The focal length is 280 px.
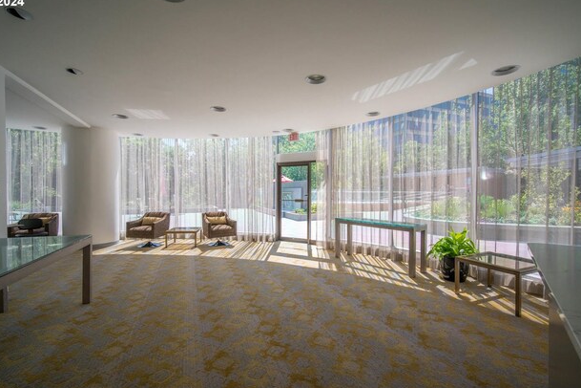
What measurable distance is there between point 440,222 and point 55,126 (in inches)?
318

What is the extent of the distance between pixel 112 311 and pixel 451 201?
191 inches

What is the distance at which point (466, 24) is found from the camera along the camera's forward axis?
92.0 inches

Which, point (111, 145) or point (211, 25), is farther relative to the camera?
point (111, 145)

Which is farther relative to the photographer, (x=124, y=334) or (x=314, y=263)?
(x=314, y=263)

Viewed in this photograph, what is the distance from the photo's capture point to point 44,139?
23.0 ft

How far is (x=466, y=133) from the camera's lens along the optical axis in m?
4.25

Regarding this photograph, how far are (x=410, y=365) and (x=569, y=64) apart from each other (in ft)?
12.4

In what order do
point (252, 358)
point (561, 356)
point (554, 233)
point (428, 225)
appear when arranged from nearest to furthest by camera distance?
point (561, 356)
point (252, 358)
point (554, 233)
point (428, 225)

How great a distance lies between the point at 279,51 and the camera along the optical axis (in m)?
2.79

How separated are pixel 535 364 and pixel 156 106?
534 cm

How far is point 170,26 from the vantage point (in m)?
2.36

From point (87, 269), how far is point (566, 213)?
217 inches

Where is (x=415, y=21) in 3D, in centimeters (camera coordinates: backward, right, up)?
(-230, 102, 141)

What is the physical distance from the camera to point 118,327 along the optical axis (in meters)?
2.57

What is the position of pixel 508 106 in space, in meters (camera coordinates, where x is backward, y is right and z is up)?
(-3.79, 2.92, 1.17)

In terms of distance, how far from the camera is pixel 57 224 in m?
6.50

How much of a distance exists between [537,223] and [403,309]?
212 centimetres

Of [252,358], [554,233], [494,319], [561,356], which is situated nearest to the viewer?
[561,356]

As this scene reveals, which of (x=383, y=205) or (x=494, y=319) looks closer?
(x=494, y=319)

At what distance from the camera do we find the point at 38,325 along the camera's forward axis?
8.49ft

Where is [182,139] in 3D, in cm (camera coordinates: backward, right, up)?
(-725, -282, 143)

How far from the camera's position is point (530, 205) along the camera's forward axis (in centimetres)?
357
